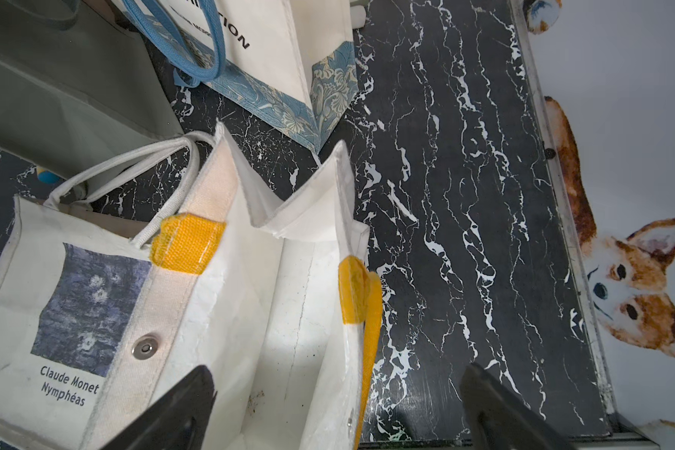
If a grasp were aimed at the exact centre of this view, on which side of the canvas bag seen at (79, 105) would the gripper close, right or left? Right
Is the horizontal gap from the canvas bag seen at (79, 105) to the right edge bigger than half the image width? Yes
